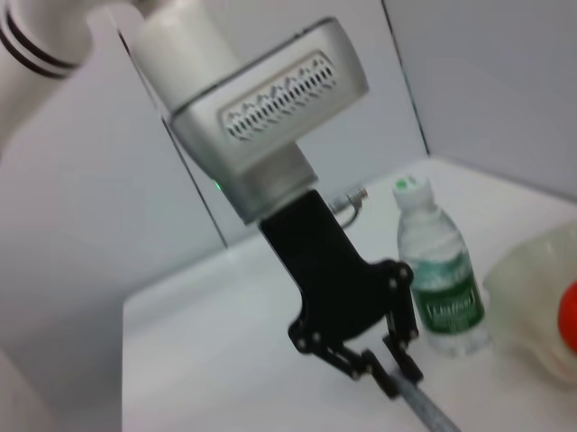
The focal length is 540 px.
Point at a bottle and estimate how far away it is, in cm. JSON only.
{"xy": [429, 240], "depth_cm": 46.6}
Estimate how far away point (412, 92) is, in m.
0.932
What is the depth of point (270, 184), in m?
0.348
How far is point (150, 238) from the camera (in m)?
0.912
